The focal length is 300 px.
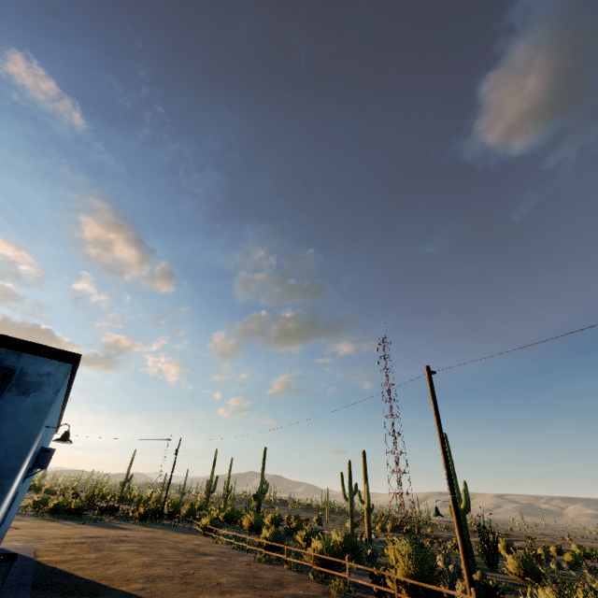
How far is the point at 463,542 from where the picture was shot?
8.96 meters

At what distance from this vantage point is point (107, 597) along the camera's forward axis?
815 cm

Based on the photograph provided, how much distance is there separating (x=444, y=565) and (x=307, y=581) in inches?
710

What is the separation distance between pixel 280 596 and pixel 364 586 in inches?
232

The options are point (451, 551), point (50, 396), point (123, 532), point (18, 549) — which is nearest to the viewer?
point (50, 396)

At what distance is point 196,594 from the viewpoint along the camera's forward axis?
353 inches

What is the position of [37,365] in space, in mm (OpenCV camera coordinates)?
(-5978, 1529, 6844)

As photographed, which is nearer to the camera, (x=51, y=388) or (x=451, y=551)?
(x=51, y=388)

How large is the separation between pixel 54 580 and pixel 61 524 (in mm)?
22359

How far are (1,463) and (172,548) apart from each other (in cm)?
1667

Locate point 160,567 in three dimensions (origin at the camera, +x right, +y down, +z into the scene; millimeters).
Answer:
(-5514, 10676, 11883)

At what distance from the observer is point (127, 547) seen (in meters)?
16.1

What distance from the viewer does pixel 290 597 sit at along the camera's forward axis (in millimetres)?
9742

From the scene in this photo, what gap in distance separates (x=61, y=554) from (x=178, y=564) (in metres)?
5.40

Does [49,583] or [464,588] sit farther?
[464,588]

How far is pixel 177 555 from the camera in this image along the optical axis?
49.9 feet

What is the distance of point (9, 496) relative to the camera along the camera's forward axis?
6.83 metres

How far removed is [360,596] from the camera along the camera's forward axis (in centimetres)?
1127

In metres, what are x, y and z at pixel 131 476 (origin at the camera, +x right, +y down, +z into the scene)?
(-38.04, 40.37, 67.81)

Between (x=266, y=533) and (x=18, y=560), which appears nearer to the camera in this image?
(x=18, y=560)

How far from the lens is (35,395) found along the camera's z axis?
6602 millimetres

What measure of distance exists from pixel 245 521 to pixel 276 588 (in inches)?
1138

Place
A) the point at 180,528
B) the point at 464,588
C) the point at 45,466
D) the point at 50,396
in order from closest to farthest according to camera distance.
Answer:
1. the point at 50,396
2. the point at 45,466
3. the point at 464,588
4. the point at 180,528
